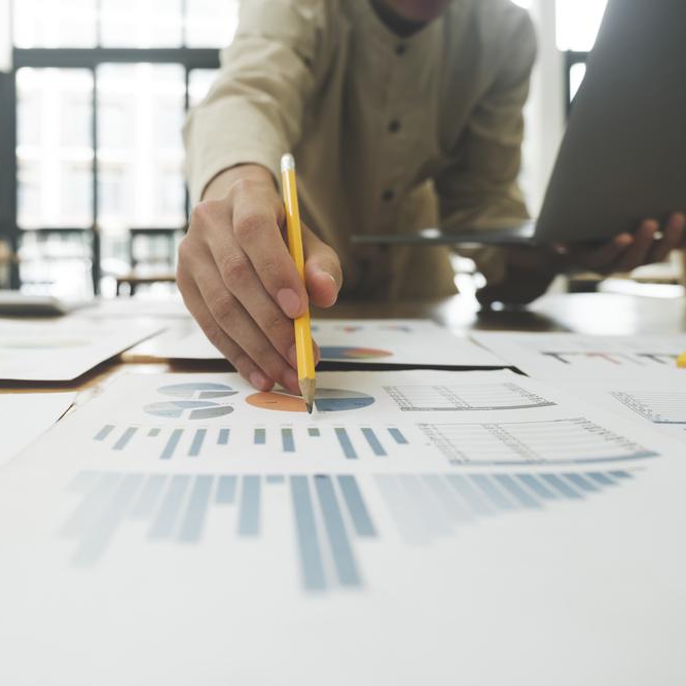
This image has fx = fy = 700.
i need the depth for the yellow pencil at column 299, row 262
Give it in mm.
About 404 mm.
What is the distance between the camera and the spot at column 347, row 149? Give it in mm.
Its depth is about 1040 mm.
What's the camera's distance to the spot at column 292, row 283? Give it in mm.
The depth is 389 mm.
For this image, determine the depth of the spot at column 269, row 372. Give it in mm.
413 mm.
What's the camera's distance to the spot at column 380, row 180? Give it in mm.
1030 mm or so.
